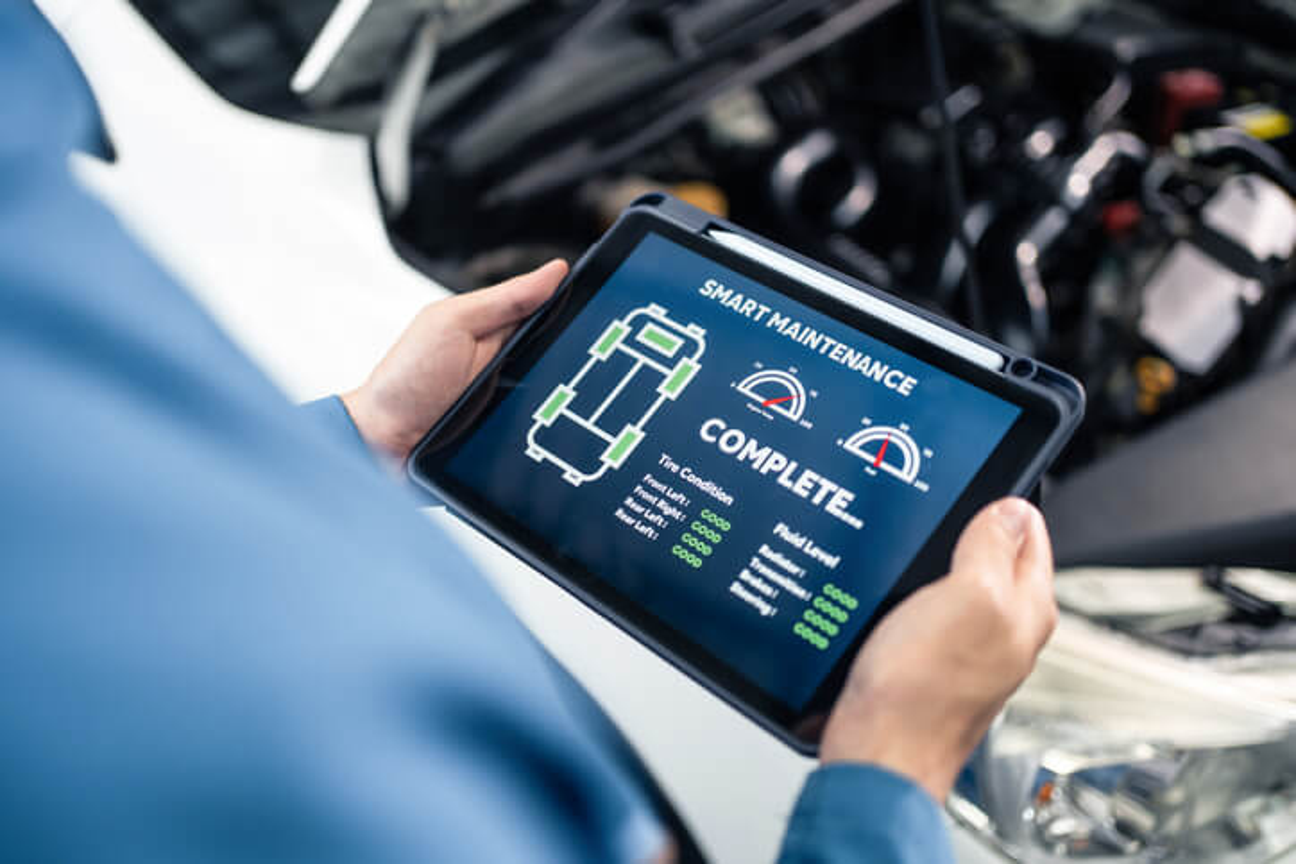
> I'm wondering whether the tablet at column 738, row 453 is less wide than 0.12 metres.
no
